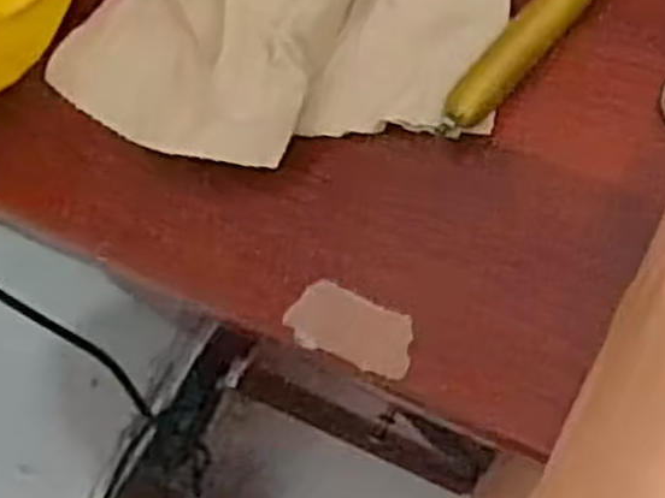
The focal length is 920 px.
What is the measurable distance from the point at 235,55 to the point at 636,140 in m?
0.14

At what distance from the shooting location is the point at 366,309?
313 mm

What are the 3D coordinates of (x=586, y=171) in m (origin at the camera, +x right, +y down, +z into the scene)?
(0.089, -0.027, 0.313)

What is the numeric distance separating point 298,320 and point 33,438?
0.69 metres

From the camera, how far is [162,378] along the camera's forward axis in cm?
105.6

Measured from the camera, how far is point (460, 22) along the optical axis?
0.34 metres

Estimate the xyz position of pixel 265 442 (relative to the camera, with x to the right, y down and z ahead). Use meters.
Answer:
(-0.063, 0.211, 1.094)

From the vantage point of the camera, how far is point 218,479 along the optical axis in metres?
1.09

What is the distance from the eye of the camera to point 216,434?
1105 millimetres

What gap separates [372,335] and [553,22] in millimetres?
130

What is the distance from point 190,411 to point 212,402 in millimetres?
25

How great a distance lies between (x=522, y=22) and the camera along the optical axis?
0.33 meters

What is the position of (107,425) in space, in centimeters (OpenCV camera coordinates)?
(-20.8, 17.1, 102.4)

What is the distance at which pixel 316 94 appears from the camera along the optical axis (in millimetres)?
341

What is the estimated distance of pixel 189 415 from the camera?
1093 millimetres

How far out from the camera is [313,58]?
343 millimetres
